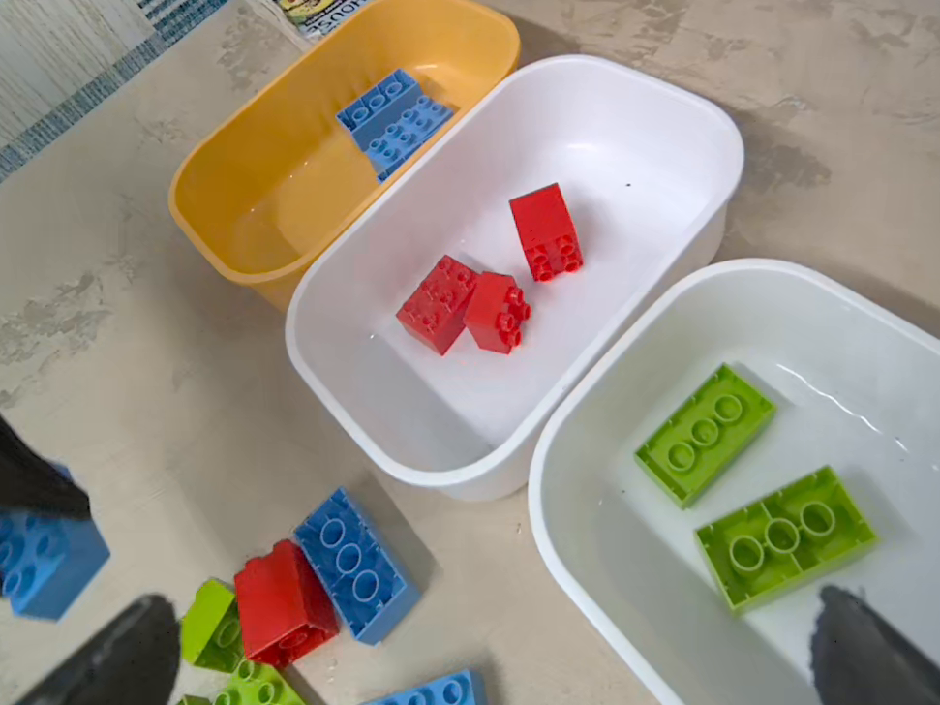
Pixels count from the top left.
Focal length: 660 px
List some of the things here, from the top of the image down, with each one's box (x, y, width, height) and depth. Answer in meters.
white plastic bin: [287, 55, 456, 445]; 0.415 m
red toy brick: [510, 184, 73, 98]; 0.382 m
red toy brick: [396, 256, 81, 99]; 0.387 m
red toy brick: [466, 272, 65, 81]; 0.360 m
green toy brick: [636, 365, 139, 143]; 0.310 m
green toy brick: [696, 467, 181, 145]; 0.273 m
red toy brick: [234, 539, 104, 129]; 0.303 m
green toy brick: [181, 579, 62, 94]; 0.308 m

